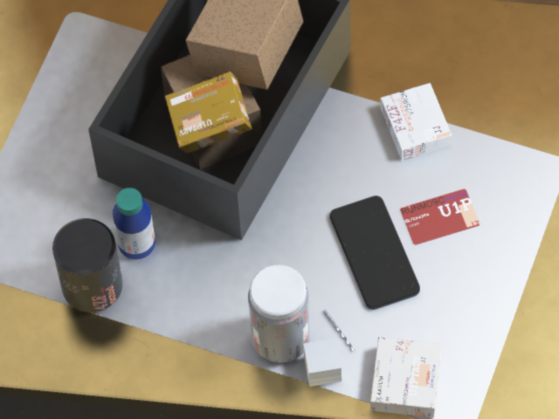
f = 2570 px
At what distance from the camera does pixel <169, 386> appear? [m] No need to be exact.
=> 3.0 meters
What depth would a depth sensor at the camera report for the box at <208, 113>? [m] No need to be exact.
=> 3.1 meters
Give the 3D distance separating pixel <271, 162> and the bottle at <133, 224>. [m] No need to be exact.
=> 0.2 meters
